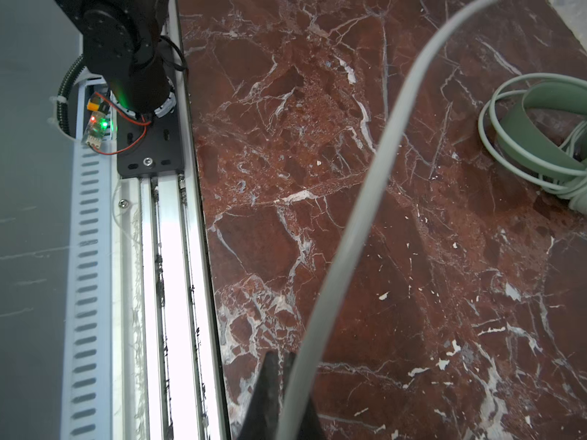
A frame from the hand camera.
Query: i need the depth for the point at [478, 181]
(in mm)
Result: Around 353 mm.
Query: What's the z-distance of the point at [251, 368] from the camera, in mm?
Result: Around 235 mm.
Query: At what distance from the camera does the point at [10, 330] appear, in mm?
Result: Around 207 mm.
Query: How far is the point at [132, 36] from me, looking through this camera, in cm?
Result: Around 20.3 cm.
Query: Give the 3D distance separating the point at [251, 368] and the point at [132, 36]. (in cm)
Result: Around 29.8 cm.
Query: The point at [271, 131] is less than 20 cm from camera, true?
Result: No.
